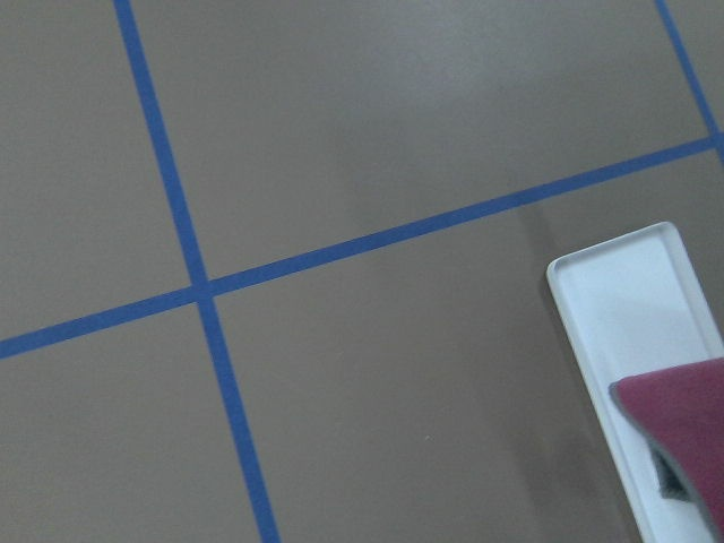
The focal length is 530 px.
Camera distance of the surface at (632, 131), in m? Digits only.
0.394
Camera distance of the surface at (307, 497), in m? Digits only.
0.305
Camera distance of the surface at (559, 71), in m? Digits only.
0.392
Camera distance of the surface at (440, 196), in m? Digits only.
0.356
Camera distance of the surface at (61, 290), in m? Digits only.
0.302
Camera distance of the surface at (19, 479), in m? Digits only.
0.281
